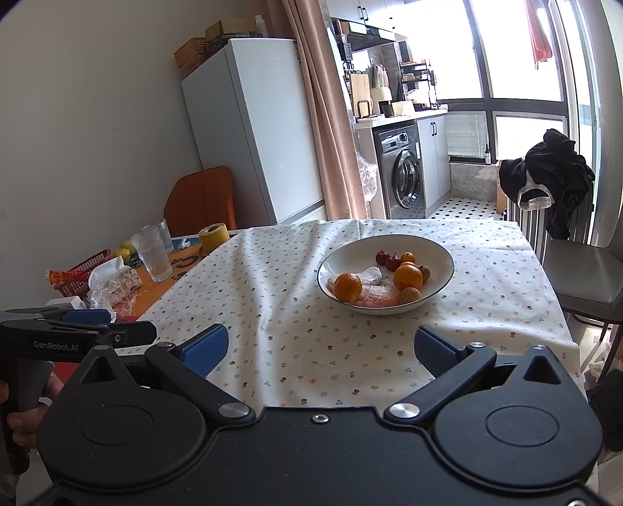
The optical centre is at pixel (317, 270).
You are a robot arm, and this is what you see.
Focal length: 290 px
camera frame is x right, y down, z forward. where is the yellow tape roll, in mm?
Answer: (-278, -54, 723)
